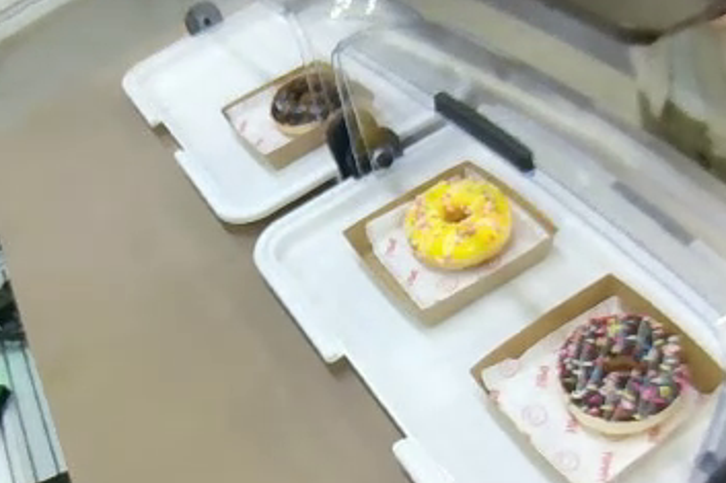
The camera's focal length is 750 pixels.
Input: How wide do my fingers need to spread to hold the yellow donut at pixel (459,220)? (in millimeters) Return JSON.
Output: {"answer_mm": 92}
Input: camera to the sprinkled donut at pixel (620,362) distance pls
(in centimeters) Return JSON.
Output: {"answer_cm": 47.4}
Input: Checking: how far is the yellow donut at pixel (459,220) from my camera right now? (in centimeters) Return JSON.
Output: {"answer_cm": 62.5}
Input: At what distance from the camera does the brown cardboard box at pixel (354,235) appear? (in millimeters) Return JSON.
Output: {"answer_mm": 657}
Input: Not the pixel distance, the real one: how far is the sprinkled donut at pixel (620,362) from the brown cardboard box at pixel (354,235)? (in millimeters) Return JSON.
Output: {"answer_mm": 269}
